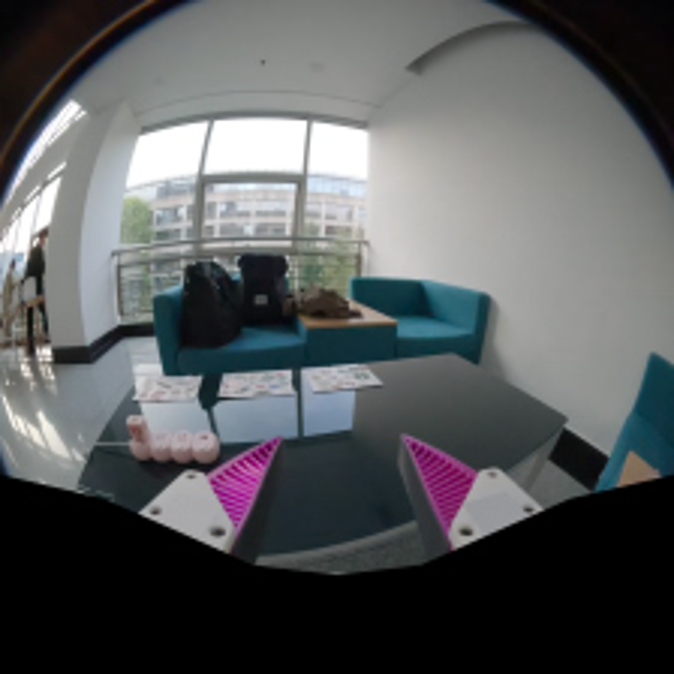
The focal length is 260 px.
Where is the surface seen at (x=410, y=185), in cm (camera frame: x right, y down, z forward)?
(68.7, -142.4, 211.6)

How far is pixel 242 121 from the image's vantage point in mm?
2382

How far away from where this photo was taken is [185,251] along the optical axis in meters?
2.62

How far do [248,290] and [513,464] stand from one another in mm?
1464

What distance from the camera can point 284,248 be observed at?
2974 mm

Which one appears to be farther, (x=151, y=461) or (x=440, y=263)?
(x=440, y=263)

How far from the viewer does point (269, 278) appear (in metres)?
1.49

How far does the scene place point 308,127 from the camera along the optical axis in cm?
261.9

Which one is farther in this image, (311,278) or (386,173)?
(311,278)

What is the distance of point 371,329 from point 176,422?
3.115ft

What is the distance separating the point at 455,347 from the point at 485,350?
10.58 inches

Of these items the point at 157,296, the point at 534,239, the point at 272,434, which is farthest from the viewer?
the point at 534,239

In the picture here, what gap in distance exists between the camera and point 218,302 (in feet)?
3.49

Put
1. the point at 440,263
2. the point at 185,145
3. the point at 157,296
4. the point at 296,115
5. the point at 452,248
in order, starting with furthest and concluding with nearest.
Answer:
1. the point at 296,115
2. the point at 185,145
3. the point at 440,263
4. the point at 452,248
5. the point at 157,296

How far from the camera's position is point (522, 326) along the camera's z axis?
1.22 metres

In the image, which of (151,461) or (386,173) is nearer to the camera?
(151,461)

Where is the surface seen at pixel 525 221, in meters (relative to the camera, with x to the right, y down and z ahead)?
(1.050, -0.645, 1.078)

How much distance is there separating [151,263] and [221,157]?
61.71 inches

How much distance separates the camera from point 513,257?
1221 millimetres

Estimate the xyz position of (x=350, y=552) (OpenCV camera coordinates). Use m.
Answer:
(0.018, 0.307, 0.277)

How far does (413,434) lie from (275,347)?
763mm

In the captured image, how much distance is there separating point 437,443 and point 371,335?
2.608 ft

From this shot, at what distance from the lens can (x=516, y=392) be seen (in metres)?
0.71
